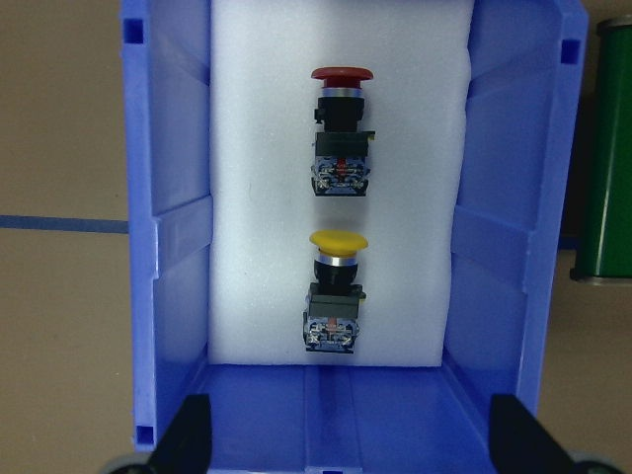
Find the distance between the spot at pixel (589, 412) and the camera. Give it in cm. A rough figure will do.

38 cm

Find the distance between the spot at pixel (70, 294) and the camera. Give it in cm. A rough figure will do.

35 cm

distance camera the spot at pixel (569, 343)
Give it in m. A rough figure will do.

0.37 m

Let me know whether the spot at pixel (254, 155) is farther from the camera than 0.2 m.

yes

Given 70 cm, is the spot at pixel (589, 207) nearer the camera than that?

yes

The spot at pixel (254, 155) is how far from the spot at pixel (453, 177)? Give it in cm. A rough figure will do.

14 cm

